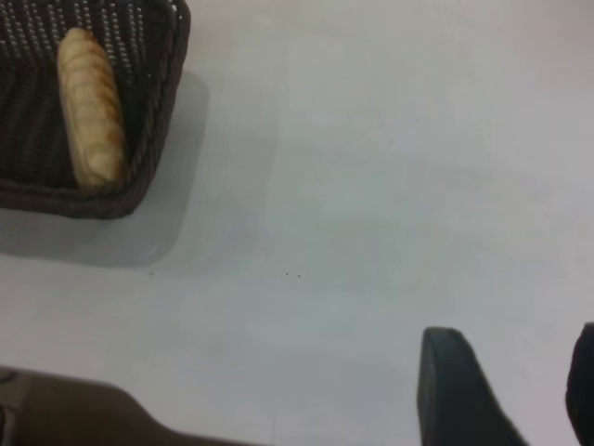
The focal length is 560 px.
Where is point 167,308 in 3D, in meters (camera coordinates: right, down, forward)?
(-0.094, 0.061, 0.428)

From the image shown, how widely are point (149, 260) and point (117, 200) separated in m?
0.092

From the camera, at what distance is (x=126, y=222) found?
45.8cm

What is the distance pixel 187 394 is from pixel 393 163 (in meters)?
0.258

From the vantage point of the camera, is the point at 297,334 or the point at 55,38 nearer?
the point at 297,334

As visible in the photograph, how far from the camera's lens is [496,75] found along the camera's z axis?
54.6 centimetres

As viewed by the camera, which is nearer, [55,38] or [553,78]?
[55,38]

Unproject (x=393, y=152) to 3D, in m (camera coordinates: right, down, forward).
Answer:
(0.090, -0.066, 0.501)

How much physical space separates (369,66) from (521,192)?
0.183 meters

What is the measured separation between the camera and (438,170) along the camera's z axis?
1.626ft

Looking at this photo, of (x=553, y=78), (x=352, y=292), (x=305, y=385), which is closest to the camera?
(x=305, y=385)

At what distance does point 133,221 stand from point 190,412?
0.159 m

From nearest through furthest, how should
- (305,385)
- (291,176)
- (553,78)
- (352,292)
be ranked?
(305,385), (352,292), (291,176), (553,78)

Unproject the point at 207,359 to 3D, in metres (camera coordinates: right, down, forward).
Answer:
(-0.062, 0.096, 0.412)

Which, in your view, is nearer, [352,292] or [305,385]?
[305,385]

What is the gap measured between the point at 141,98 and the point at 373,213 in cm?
22.5

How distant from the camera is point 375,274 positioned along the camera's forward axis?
448 mm

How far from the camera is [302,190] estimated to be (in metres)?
0.479

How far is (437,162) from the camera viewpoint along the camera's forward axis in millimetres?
499

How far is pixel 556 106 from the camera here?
1.744ft

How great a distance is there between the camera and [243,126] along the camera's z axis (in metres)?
0.506

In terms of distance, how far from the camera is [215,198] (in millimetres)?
472

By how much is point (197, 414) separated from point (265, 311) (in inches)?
3.46
